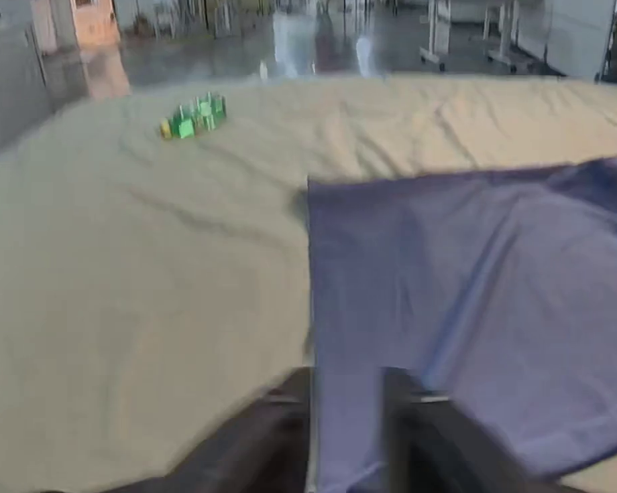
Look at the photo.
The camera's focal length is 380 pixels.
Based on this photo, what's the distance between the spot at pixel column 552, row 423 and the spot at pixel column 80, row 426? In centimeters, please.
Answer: 39.2
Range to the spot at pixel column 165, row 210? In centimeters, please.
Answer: 53.1
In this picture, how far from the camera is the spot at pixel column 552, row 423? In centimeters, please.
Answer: 24.8
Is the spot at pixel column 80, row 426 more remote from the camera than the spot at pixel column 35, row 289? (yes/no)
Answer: no
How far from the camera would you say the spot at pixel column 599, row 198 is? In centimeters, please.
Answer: 46.7
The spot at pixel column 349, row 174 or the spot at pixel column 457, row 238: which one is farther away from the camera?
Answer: spot at pixel column 349, row 174
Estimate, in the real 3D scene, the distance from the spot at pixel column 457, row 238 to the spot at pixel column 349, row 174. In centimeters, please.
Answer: 21.5
